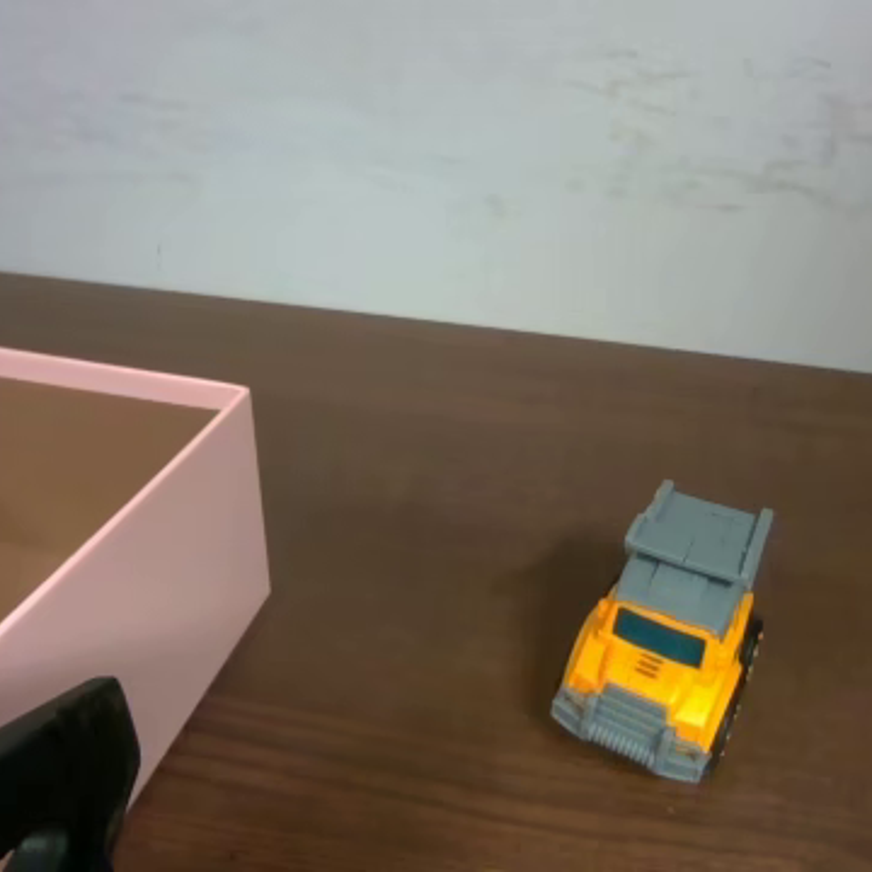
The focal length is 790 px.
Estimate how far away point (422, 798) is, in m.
0.27
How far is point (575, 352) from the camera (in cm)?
59.8
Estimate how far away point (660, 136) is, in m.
0.54
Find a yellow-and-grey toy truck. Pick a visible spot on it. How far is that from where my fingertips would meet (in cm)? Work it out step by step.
Where the fingertips would meet: pixel (512, 721), depth ≈ 9.5 cm
Yellow-and-grey toy truck: pixel (669, 633), depth ≈ 27.2 cm
Forward = object depth - fingertip depth = 27.2 - 9.5 = 17.7 cm
Right of the fingertips ≈ 5.4 cm
Down from the fingertips ≈ 3.5 cm
Distance = √(forward² + right² + down²) = √(17.7² + 5.4² + 3.5²) = 18.8 cm
